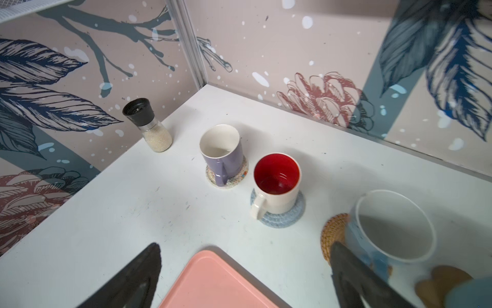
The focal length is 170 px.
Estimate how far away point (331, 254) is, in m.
0.09
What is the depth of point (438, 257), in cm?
27.5
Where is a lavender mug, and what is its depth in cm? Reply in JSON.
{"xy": [224, 144], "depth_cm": 41.2}
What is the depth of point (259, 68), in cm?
52.7
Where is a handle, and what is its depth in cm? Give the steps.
Position in the image: (258, 211)
Edges: (253, 217), (264, 197)
Size in the image = sqrt((264 - 253)^2 + (217 - 197)^2) = 23 px
Physical size ≈ 3.8 cm
Depth = focal length * physical size / size in the image = 170 * 3.8 / 23 = 28.1 cm
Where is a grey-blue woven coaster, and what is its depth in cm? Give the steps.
Position in the image: (275, 220)
Edges: (267, 225), (305, 201)
Size in the image = sqrt((305 - 267)^2 + (225 - 201)^2) = 45 px
Physical size ≈ 8.8 cm
Depth = focal length * physical size / size in the image = 170 * 8.8 / 45 = 33.2 cm
